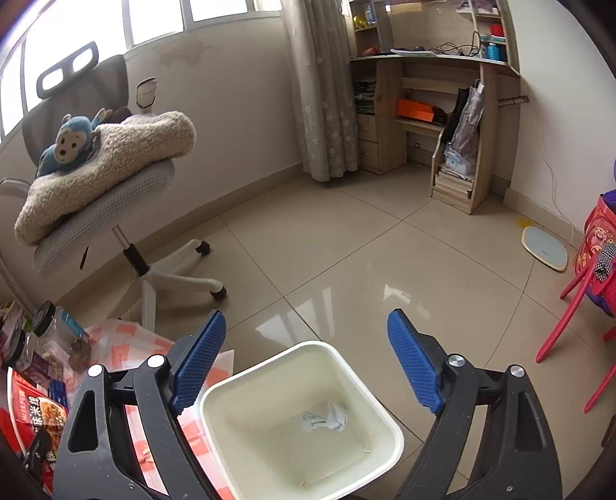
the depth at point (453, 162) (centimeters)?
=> Around 89.4 centimeters.
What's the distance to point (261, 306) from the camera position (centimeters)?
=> 74.5 centimeters from the camera.
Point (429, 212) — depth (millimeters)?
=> 983 millimeters or so.
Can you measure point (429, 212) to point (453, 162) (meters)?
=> roughly 0.272 meters
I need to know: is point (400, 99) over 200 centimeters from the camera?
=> no
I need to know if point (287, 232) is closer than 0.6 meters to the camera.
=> no
